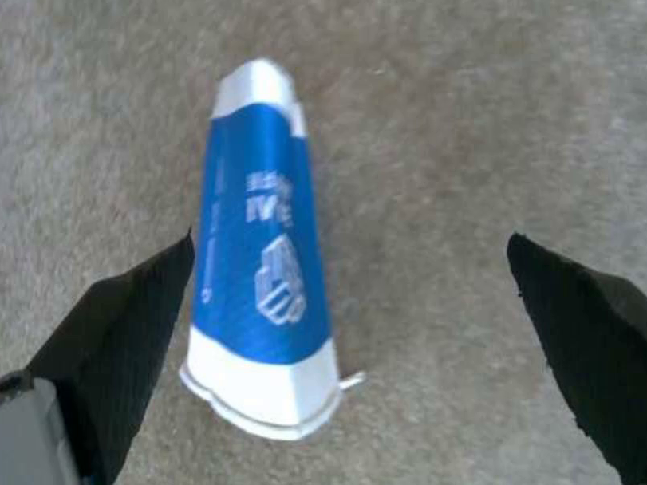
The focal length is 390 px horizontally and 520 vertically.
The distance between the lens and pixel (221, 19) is 23 centimetres.
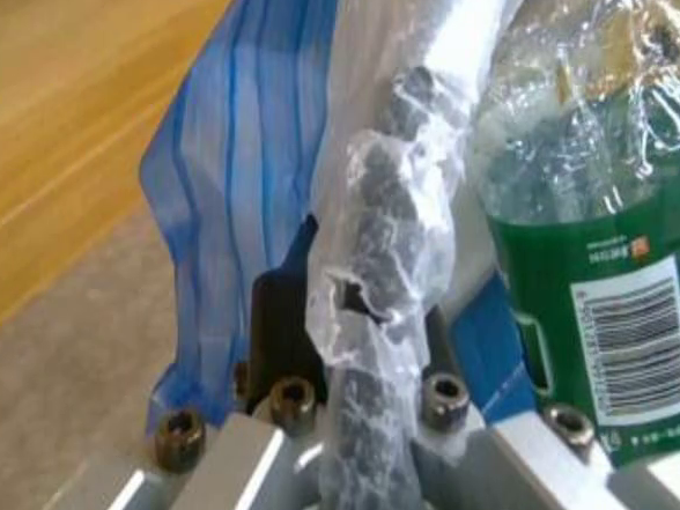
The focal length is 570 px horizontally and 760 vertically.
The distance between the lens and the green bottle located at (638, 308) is 14 centimetres.
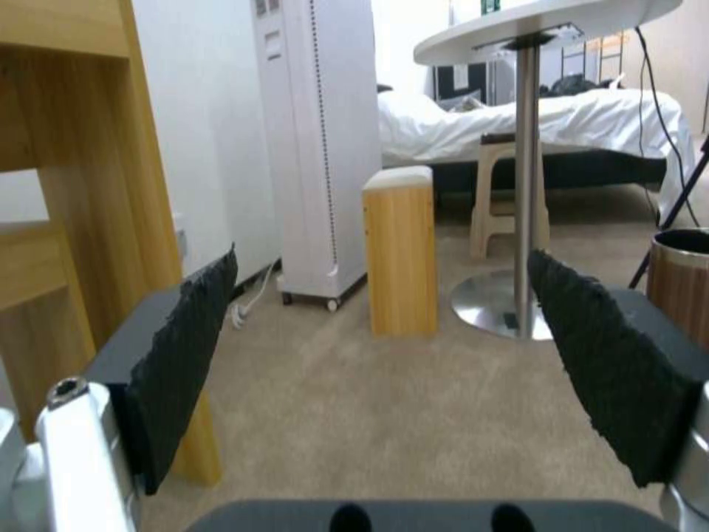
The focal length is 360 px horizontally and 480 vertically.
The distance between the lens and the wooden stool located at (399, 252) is 117 centimetres.
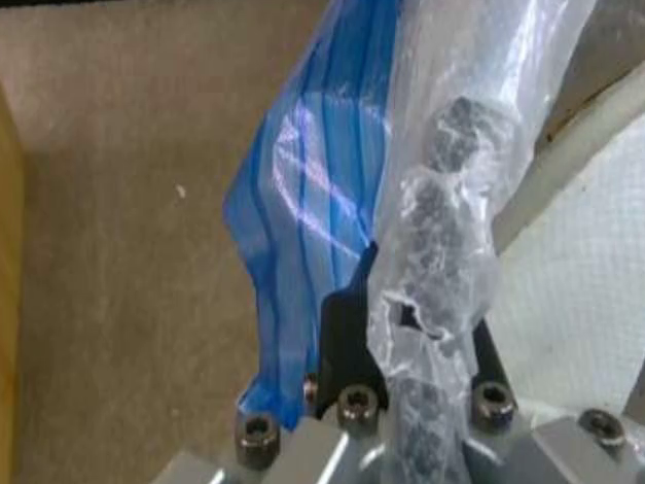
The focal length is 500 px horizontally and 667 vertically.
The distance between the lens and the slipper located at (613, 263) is 15 centimetres.
